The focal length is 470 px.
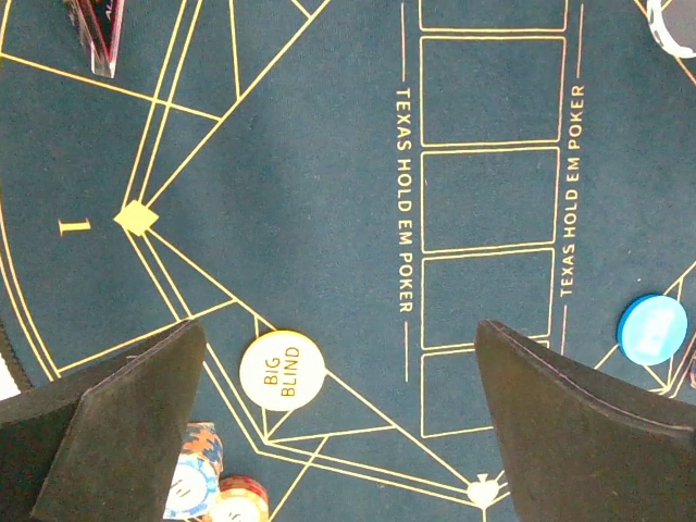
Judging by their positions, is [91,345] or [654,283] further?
[654,283]

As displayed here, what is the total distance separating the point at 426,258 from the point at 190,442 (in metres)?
0.17

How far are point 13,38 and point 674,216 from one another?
399 mm

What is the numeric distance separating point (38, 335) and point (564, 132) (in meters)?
0.33

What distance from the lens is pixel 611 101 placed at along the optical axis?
0.936 feet

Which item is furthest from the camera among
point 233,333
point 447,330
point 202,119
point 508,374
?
point 447,330

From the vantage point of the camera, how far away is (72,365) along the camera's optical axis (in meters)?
0.27

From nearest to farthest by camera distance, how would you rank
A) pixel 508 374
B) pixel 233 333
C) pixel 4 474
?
pixel 4 474
pixel 508 374
pixel 233 333

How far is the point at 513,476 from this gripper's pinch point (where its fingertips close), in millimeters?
64

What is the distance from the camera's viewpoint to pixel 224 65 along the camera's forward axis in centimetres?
24.7

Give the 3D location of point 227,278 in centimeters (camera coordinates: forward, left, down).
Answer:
(26.9, 6.9, 1.0)

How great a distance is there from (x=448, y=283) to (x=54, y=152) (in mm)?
232

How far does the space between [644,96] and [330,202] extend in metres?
0.21

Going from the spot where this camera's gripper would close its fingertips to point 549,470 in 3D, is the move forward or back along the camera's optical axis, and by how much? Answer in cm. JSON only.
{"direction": "back", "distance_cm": 5.3}

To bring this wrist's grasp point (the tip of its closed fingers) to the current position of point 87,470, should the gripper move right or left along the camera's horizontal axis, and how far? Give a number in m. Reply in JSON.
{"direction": "left", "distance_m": 0.044}

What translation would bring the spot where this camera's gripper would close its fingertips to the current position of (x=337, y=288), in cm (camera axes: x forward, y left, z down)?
(13.1, 0.4, -0.4)

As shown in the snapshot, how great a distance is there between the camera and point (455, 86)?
26.8cm

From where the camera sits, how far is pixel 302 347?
0.28 metres

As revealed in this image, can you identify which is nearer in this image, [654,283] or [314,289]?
[314,289]

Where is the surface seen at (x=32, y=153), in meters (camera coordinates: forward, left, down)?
(0.241, 0.164, -0.055)

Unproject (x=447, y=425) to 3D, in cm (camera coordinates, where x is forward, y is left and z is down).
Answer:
(31.1, -6.7, 11.0)

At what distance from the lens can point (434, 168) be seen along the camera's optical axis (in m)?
0.28

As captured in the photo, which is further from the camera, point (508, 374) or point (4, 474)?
point (508, 374)

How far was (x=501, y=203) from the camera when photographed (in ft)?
0.94

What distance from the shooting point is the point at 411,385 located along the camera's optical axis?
0.988 feet

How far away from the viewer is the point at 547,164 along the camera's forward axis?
0.940 ft

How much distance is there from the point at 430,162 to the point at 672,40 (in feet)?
0.54
